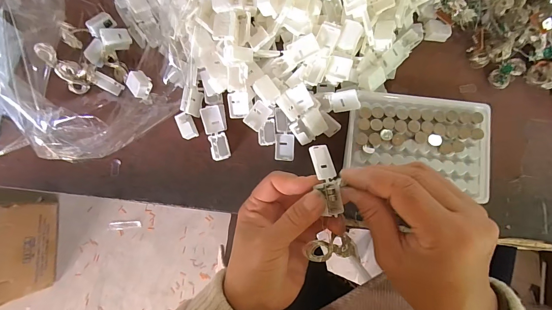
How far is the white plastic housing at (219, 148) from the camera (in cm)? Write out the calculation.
Edges: (216, 133), (222, 160)
Actual size ≈ 2.9 cm
Size in pixels = sqrt((222 - 216)^2 + (160 - 133)^2) = 28 px
Focal length ≈ 300 px
Distance from the camera = focal length * actual size / size in pixels = 300 * 2.9 / 28 = 31.1 cm
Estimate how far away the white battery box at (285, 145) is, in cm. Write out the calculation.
Edges: (284, 133), (284, 161)
Actual size ≈ 2.9 cm
Size in pixels = 161 - 133 = 28 px
Distance from the camera = focal length * actual size / size in pixels = 300 * 2.9 / 28 = 31.1 cm
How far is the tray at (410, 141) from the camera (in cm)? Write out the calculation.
Edges: (346, 136), (490, 154)
Actual size ≈ 13.7 cm
Size in pixels = sqrt((490 - 346)^2 + (154 - 136)^2) = 145 px
Distance from the camera = focal length * actual size / size in pixels = 300 * 13.7 / 145 = 28.3 cm
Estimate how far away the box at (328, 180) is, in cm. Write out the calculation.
Edges: (320, 144), (333, 216)
Actual size ≈ 5.7 cm
Size in pixels = sqrt((333 - 320)^2 + (216 - 144)^2) = 73 px
Distance from the camera = focal length * actual size / size in pixels = 300 * 5.7 / 73 = 23.4 cm
